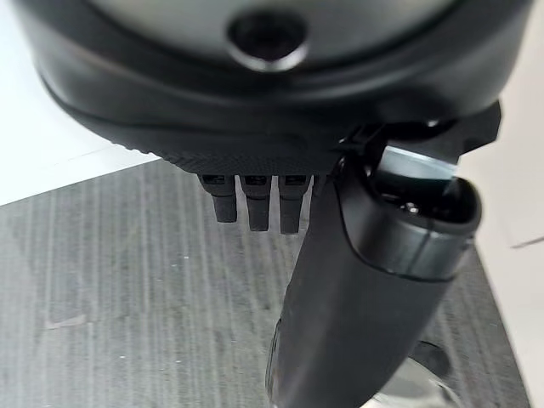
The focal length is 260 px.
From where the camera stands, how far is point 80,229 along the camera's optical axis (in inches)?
27.12

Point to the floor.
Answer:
(127, 280)

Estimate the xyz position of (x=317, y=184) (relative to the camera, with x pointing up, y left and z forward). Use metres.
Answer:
(0.012, -0.014, 0.105)

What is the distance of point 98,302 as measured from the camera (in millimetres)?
628

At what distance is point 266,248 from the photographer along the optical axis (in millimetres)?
596

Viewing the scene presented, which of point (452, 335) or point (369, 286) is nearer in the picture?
point (369, 286)

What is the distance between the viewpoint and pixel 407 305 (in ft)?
0.207

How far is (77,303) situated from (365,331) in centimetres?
79.5

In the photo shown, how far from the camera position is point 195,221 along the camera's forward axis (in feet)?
2.105

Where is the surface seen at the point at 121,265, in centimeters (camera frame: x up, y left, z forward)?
(-12.5, 40.0, 64.1)

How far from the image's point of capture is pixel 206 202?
64.9 centimetres

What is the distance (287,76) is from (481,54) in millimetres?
34

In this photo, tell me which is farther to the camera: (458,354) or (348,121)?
(458,354)

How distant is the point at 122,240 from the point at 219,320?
326 mm

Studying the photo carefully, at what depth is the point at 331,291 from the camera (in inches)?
2.75

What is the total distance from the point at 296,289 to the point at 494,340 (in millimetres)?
583

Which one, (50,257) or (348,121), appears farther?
(50,257)

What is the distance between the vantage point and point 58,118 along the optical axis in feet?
1.993
